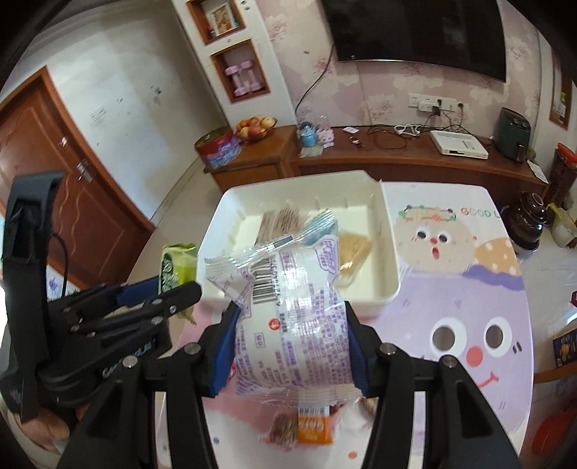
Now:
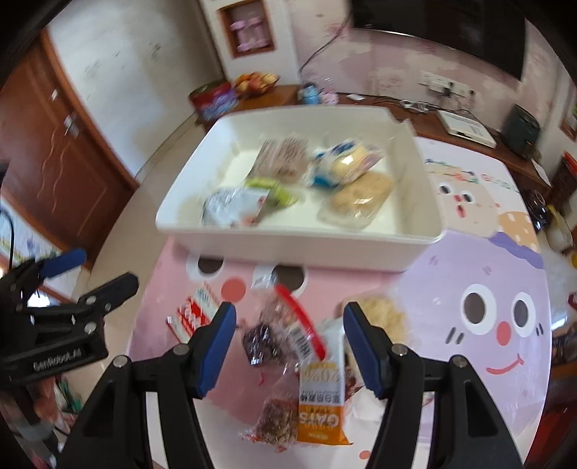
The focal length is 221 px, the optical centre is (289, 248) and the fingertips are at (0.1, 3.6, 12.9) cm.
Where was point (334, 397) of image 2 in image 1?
[321, 409]
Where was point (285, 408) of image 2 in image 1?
[289, 418]
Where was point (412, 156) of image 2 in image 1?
[384, 215]
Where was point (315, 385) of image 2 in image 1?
[308, 403]
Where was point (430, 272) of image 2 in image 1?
[403, 313]
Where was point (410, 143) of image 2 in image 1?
[383, 203]
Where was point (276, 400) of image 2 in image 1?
[283, 413]
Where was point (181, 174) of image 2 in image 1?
[200, 248]
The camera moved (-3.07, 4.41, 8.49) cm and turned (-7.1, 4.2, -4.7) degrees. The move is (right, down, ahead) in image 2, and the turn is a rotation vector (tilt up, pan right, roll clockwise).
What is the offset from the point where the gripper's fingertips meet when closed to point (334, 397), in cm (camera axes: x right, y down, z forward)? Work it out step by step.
Same point in image 1: (321, 409)
Lens distortion: too large to triangulate
Depth by eye ≈ 15.1 cm
Right of the camera ≈ 3.8 cm
Down from the camera ≈ 12.4 cm
Offset = (right, down, depth) − fingertips = (3.8, 12.4, 15.1) − (0.1, 3.6, 12.9) = (3.7, 8.8, 2.2) cm
If I closed now, would that point be between the fingertips? no
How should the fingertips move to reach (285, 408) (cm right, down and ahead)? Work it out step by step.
Same point in image 1: (289, 418)
Lens distortion: too large to triangulate
Depth by eye ≈ 16.4 cm
Right of the camera ≈ -0.3 cm
Down from the camera ≈ 14.7 cm
Offset = (right, down, depth) − fingertips = (-0.3, 14.7, 16.4) − (0.1, 3.6, 12.9) = (-0.4, 11.1, 3.5) cm
If I closed now, would that point be between the fingertips? no
